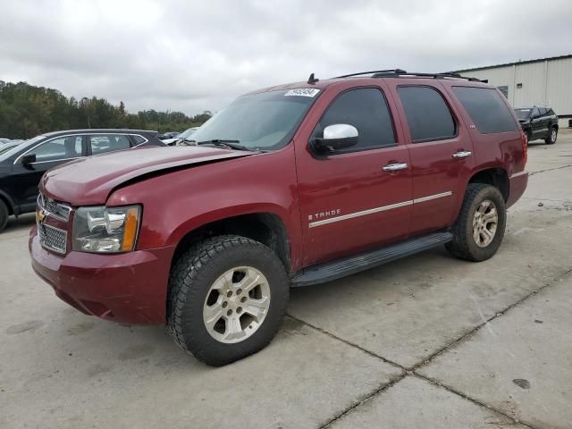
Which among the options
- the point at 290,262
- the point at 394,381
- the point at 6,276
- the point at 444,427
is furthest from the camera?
the point at 6,276

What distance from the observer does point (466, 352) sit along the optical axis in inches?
120

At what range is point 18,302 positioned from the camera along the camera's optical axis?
168 inches

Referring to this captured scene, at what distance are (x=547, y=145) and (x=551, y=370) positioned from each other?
2072cm

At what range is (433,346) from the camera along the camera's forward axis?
10.3 ft

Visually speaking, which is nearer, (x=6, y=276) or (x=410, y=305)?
(x=410, y=305)

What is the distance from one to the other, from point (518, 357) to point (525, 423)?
677 mm

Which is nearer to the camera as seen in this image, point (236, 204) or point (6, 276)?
point (236, 204)

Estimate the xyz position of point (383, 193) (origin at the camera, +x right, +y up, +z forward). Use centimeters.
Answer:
(79, 17, 377)

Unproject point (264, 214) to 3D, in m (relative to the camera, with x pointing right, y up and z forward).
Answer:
(-0.14, 0.00, 3.22)

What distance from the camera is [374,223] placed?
3.77 m

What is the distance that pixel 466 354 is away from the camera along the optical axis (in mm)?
3016

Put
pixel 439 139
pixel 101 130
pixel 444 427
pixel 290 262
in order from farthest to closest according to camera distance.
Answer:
pixel 101 130, pixel 439 139, pixel 290 262, pixel 444 427

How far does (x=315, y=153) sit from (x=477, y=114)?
2313mm

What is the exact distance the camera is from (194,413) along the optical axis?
2555 mm

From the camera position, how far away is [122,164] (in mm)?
3045

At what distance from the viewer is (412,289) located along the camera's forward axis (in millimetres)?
4211

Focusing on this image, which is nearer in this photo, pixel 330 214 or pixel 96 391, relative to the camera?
pixel 96 391

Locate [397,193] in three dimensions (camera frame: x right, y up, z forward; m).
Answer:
(0.92, 0.17, 3.88)

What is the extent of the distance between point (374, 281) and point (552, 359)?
5.73 feet

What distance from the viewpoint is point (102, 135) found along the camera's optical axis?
8398 mm

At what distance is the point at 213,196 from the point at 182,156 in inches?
17.3

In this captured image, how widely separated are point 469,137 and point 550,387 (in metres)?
2.60
